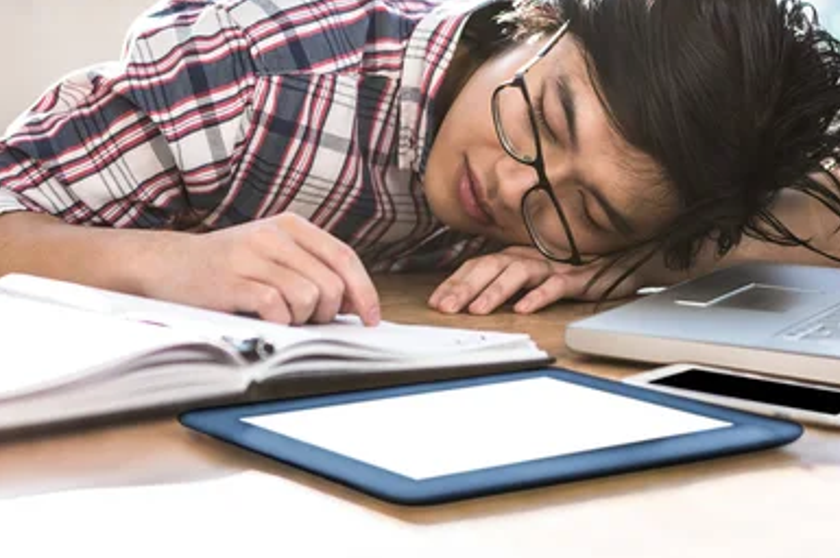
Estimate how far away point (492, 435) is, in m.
0.597
